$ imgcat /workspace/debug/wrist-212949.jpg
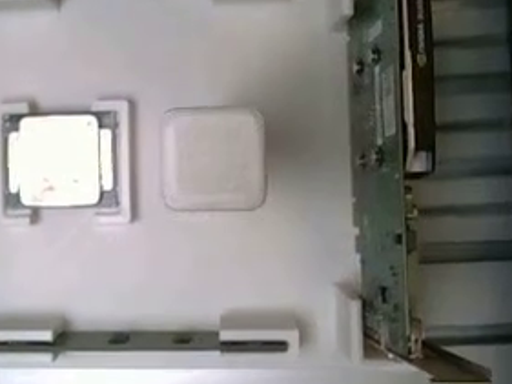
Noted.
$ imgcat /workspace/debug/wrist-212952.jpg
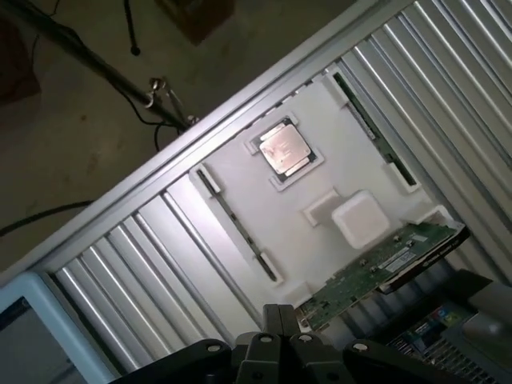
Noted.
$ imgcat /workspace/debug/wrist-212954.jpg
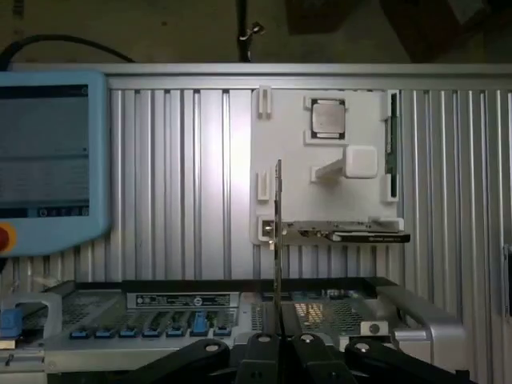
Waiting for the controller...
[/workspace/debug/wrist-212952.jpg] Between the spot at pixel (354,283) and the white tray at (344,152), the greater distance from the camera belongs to the white tray at (344,152).
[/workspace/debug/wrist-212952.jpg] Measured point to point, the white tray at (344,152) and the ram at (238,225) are 13.6 cm apart.
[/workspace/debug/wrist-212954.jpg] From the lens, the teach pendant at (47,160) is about 38.5 cm away.
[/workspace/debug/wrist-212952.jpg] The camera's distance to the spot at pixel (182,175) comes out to 35.1 cm.
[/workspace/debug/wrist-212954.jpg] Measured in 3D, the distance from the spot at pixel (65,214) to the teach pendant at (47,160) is 7.1 cm.
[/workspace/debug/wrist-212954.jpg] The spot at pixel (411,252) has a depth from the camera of 42.9 cm.
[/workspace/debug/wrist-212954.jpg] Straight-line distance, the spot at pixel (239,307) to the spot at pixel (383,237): 17.8 cm.
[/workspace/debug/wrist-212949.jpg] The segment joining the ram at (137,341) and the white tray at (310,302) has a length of 8.2 cm.
